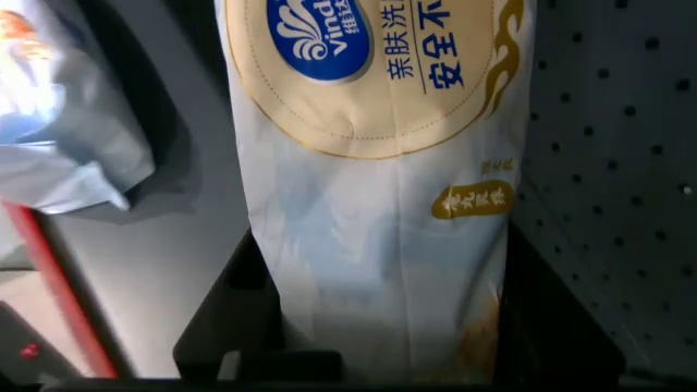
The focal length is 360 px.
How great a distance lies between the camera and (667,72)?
183 millimetres

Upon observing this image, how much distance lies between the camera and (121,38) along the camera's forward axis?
0.28m

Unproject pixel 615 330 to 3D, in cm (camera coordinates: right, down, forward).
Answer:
(20.3, 10.3, 27.3)

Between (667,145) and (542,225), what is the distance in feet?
0.34

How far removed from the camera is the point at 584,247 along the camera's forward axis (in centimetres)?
26.4

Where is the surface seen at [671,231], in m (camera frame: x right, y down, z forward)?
(0.189, 0.022, 0.211)

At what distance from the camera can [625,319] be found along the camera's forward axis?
26.1 cm

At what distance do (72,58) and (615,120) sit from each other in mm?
288

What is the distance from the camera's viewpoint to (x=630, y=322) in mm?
260

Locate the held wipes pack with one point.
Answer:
[380, 163]

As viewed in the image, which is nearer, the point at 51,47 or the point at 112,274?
the point at 51,47

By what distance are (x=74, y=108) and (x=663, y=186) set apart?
0.30 meters

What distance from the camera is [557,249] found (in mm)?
287

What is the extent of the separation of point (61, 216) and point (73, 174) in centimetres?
5.5

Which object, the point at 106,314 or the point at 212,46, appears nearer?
the point at 106,314

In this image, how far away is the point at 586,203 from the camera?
0.25m

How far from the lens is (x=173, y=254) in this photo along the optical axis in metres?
0.24
